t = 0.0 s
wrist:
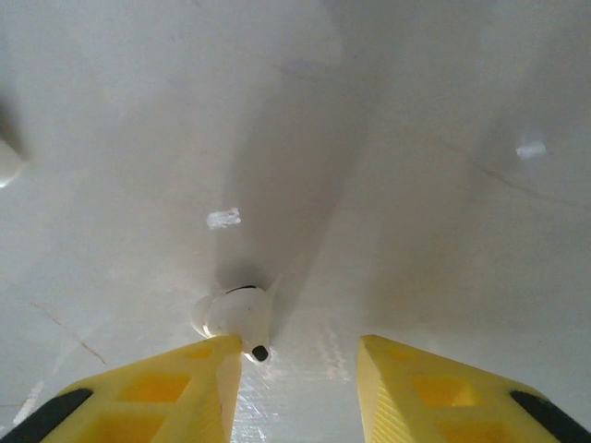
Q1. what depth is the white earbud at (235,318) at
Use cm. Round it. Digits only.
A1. 9

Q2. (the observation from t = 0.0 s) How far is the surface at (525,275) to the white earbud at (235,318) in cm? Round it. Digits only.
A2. 7

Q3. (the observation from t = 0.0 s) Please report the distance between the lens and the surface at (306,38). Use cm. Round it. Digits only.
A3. 6

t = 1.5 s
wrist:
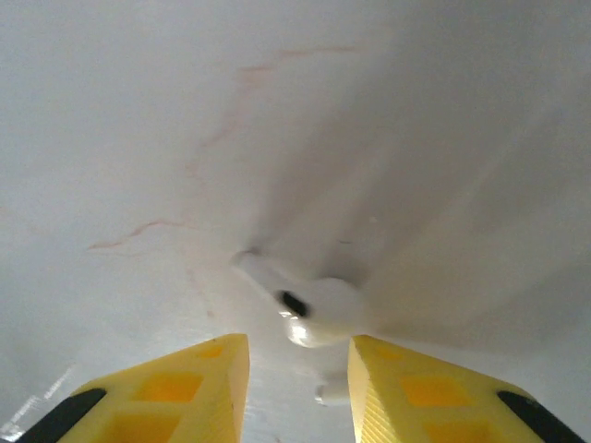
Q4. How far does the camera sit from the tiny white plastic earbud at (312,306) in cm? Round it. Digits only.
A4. 9

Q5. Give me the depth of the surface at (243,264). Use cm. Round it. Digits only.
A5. 10

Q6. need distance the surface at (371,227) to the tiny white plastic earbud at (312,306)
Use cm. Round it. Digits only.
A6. 3

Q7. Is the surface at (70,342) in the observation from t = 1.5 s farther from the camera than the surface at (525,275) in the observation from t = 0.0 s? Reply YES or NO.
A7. YES

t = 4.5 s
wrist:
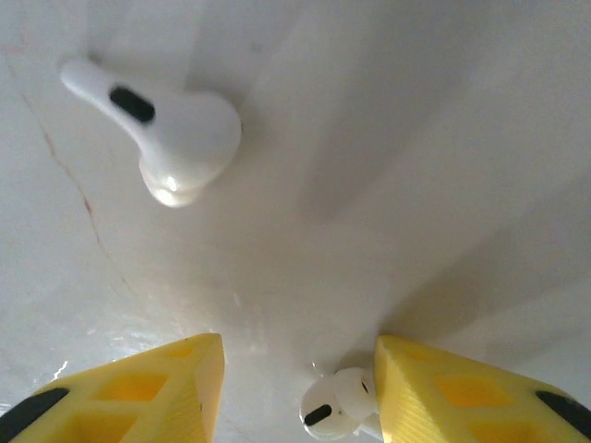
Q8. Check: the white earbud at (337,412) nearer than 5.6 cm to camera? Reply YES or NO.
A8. NO

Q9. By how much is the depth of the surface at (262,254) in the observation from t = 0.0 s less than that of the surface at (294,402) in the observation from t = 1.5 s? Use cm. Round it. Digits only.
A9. 4

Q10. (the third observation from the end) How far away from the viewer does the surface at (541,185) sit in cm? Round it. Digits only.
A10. 7

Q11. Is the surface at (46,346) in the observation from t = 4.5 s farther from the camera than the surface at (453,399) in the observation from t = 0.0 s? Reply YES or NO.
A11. YES

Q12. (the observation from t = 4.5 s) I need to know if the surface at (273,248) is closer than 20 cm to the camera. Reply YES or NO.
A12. YES

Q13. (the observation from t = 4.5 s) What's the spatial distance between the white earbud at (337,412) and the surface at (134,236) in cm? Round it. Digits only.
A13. 7

